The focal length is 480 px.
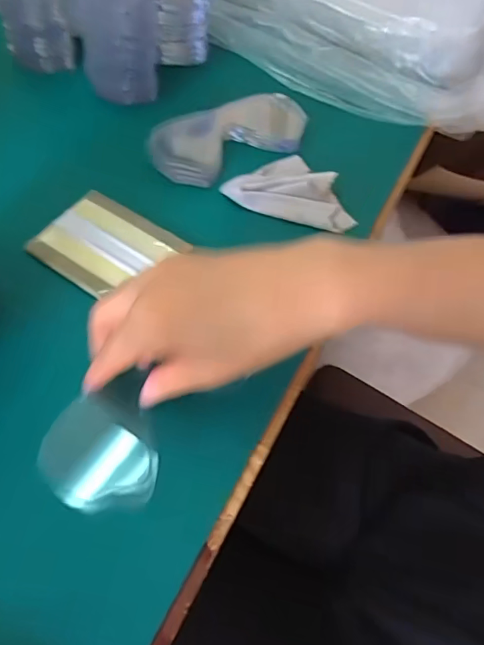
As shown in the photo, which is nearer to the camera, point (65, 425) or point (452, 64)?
point (65, 425)

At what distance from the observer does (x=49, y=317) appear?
340mm

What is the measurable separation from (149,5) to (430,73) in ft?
0.904

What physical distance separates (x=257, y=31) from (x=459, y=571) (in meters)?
0.503

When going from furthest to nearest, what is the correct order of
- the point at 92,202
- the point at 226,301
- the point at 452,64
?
the point at 452,64 > the point at 92,202 > the point at 226,301

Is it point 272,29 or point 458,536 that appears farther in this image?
point 272,29

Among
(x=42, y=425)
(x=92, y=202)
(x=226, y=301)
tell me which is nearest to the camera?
(x=226, y=301)

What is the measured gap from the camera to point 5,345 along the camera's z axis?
0.329 meters

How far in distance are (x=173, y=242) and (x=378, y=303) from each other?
0.174m

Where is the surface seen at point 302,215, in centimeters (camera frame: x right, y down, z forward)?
(4.5, -8.7, 37.4)

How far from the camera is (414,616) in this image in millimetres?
333

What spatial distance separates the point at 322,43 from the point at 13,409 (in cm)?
44.3

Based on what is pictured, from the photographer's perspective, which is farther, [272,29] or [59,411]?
[272,29]

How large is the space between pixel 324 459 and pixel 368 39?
1.366ft

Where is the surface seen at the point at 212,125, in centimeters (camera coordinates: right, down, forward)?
(-2.8, -18.0, 41.5)

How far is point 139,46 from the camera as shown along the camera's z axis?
1.295 ft

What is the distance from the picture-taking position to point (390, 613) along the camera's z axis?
345 millimetres

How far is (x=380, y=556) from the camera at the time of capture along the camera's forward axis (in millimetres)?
383

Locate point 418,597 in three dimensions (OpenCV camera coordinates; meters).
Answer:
(0.112, 0.176, 0.342)

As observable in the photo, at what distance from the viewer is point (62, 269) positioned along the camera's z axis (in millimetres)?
334

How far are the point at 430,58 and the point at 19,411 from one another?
0.477 metres

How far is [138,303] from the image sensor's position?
0.224 m

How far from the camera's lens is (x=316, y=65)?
0.462 metres
